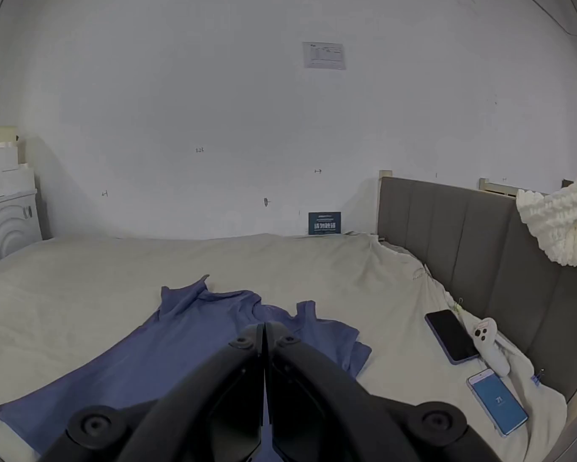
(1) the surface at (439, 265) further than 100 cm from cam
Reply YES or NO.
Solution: NO
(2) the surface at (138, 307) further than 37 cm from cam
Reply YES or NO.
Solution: YES
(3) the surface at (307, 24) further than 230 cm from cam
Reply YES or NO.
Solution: NO
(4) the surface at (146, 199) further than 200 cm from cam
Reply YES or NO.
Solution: NO
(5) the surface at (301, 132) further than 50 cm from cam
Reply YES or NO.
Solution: YES
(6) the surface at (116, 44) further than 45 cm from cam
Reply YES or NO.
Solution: YES
